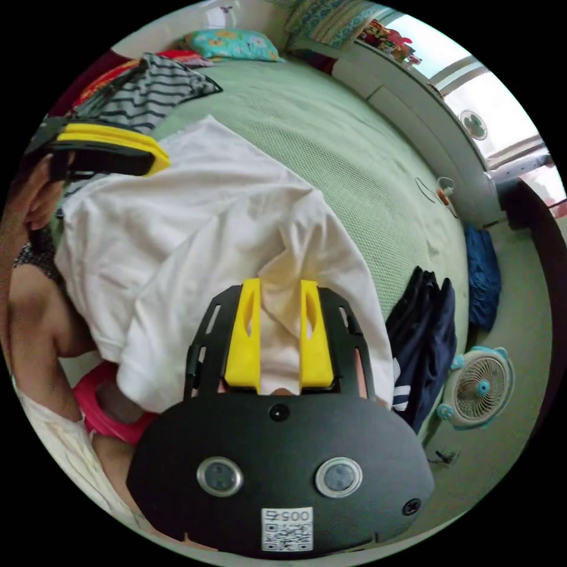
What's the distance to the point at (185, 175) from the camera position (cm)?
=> 20.7 cm or so.
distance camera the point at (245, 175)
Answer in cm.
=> Depth: 24.1 cm.
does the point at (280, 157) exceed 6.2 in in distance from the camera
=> Yes
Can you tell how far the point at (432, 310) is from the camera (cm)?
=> I'd say 24.2 cm.
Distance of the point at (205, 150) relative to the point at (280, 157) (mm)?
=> Roughly 145 mm.
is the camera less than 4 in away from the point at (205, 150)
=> No
